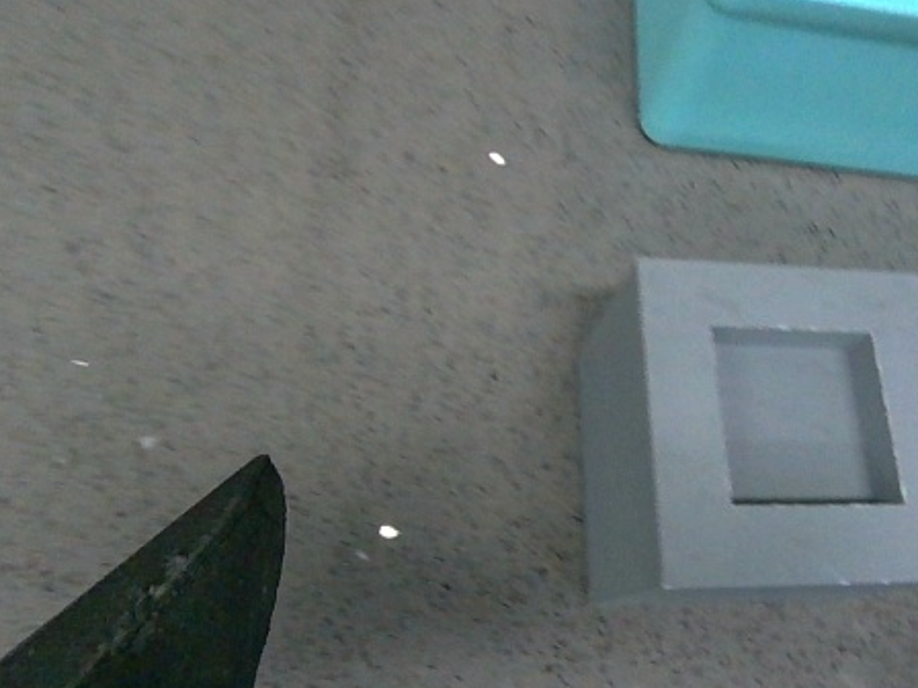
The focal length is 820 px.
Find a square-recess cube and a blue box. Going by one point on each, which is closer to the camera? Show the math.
Square-recess cube: pixel (769, 424), depth ≈ 23.8 cm
Blue box: pixel (869, 76), depth ≈ 28.9 cm
Compare the depths: 23.8 < 28.9
Closer: square-recess cube
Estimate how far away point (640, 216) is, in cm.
33.3
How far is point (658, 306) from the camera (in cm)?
23.0
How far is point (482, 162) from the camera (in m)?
0.329
